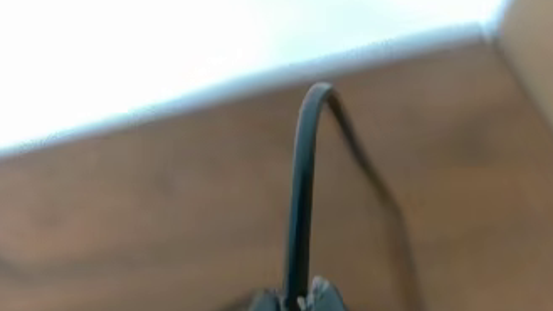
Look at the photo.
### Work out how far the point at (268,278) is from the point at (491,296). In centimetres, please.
Approximately 13.8 centimetres.

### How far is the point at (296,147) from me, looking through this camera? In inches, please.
I'd estimate 14.8 inches.

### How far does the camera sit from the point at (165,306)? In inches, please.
Around 12.7 inches.

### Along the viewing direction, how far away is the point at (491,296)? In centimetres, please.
33.4 centimetres, roughly.

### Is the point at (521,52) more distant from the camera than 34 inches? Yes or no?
no

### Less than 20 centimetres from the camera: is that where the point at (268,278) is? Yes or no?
no

